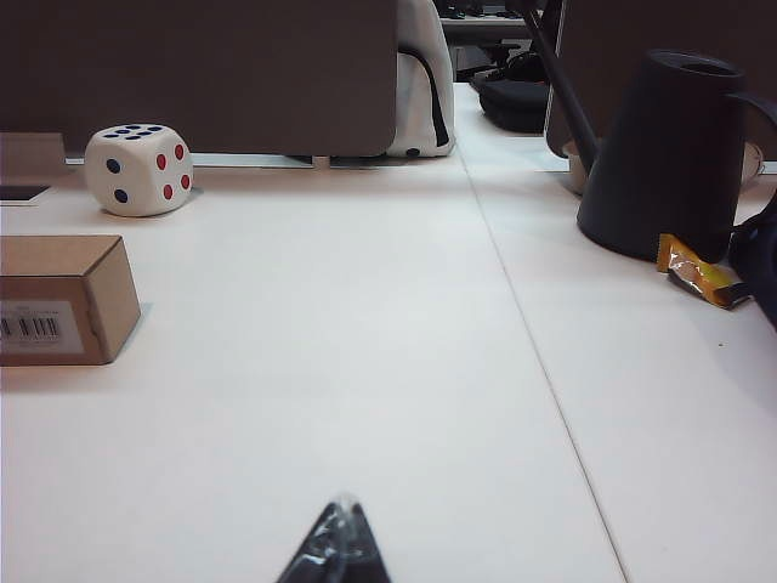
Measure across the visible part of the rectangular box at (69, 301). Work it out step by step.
Real size ≈ 8.8 cm
Edge pixels: (69, 236), (69, 363)
Size in pixels = 363 − 236 = 127 px
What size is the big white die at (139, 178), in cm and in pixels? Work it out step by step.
Real size ≈ 10.1 cm
Edge pixels: (139, 124), (139, 215)
Size in pixels = 215 − 124 = 91 px
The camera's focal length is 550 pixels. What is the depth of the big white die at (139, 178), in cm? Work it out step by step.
Depth = focal length × real size ÷ size in pixels = 550 × 10.1 ÷ 91 = 61.0 cm
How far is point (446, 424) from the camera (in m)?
0.326
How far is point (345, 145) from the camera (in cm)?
72.9
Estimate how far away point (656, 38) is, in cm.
64.6
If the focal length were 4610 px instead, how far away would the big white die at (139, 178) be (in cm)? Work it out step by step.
Depth = focal length × real size ÷ size in pixels = 4610 × 10.1 ÷ 91 = 511.7 cm
